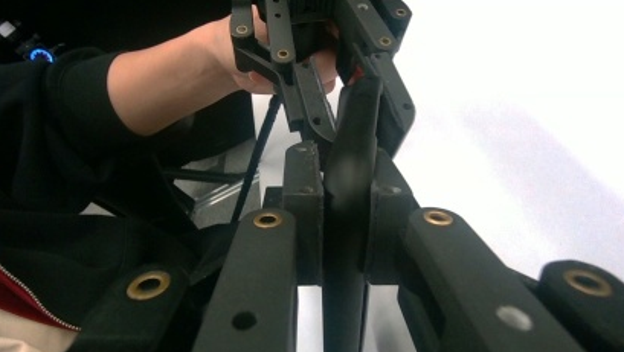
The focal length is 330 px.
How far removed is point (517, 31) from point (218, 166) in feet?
4.48

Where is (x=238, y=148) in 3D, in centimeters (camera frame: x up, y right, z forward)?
(12.8, -34.1, 154.4)

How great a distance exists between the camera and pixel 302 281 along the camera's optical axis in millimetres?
86

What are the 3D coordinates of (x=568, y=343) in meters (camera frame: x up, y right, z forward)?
(-0.023, 0.035, 0.045)

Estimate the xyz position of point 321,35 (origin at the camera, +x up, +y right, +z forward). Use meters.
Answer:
(0.082, 0.005, 0.194)

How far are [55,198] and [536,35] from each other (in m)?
0.50

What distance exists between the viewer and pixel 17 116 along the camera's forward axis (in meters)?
0.31

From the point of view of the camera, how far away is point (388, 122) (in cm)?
12.9

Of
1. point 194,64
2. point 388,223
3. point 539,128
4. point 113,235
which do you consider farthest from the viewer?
point 113,235

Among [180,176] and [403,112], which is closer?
[403,112]

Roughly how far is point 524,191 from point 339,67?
0.15 m

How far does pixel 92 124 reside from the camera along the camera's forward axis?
325 millimetres

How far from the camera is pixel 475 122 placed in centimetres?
28.3

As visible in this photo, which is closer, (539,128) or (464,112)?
(539,128)

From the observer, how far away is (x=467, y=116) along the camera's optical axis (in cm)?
29.1

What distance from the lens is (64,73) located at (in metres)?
0.32

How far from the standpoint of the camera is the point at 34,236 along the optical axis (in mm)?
302

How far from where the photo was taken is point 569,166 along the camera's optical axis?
22.4 cm

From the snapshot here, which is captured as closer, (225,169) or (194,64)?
(194,64)

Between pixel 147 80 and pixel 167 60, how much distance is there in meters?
0.03

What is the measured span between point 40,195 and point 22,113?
80 millimetres

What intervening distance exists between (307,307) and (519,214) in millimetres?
164

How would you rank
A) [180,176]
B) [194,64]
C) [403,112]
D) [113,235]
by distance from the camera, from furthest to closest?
[180,176] > [113,235] > [194,64] > [403,112]
